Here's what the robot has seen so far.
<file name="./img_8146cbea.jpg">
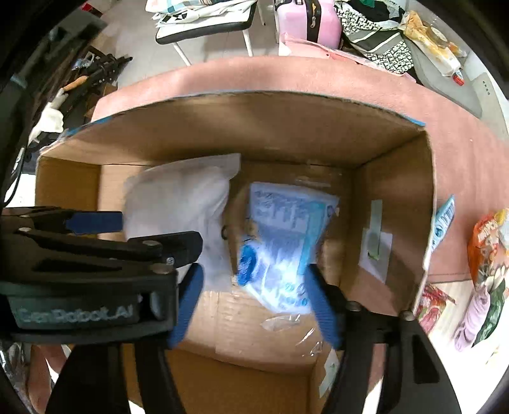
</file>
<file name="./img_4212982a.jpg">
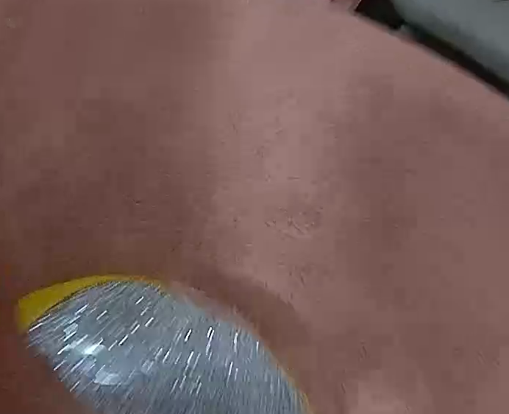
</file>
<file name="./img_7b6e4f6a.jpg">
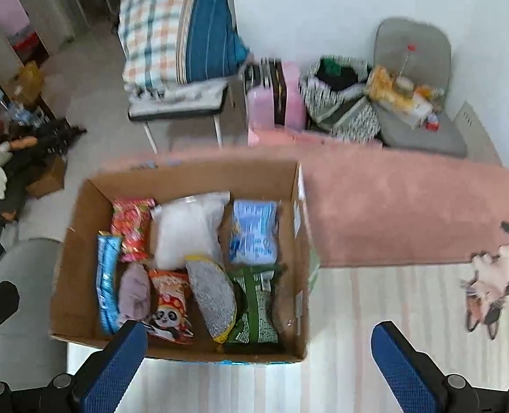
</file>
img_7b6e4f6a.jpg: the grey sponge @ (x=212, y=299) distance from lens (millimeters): 317
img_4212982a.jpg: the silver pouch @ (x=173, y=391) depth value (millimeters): 151
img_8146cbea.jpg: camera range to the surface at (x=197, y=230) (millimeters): 134
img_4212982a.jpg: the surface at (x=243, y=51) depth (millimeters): 177
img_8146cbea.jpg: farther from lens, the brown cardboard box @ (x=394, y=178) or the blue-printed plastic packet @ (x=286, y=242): blue-printed plastic packet
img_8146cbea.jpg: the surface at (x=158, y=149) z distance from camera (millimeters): 145
